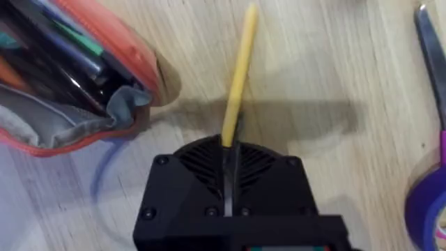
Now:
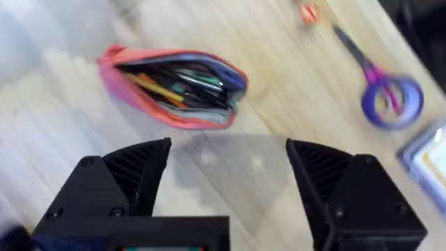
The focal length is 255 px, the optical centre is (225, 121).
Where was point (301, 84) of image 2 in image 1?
[300, 118]
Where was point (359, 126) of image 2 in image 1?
[383, 240]
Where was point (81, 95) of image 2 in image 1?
out of view
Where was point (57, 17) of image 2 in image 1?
out of view
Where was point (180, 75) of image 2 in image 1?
[13, 3]
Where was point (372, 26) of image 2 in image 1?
out of view
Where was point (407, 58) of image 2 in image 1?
out of view
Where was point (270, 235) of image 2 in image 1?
out of view
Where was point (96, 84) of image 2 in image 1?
out of view
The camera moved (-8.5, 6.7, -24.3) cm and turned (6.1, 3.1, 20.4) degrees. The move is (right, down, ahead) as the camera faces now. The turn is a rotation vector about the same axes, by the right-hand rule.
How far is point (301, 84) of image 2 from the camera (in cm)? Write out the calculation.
Match in image 1: (300, 118)
Lens distortion: small
With the camera's turn undone = (300, 118) rotated by (-6.1, -3.1, -20.4) degrees = (285, 121)
Parallax in y = 121 - 84 = 37 px
Pixels from centre = 121 - 121 = 0 px
Depth = (focal length * move down - pixels from centre * move ahead) / parallax = (255 * 6.7 - 0 * (-24.3)) / 37 = (1708.5 - 0) / 37 = 1708.5 / 37 = 46.2 cm
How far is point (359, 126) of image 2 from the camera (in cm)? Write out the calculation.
Match in image 1: (383, 240)
Lens distortion: small
With the camera's turn undone = (383, 240) rotated by (-6.1, -3.1, -20.4) degrees = (407, 207)
Parallax in y = 207 - 126 = 81 px
Pixels from centre = 207 - 121 = 86 px
Depth = (focal length * move down - pixels from centre * move ahead) / parallax = (255 * 6.7 - 86 * (-24.3)) / 81 = (1708.5 - (-2089.8)) / 81 = 3798.3 / 81 = 46.9 cm
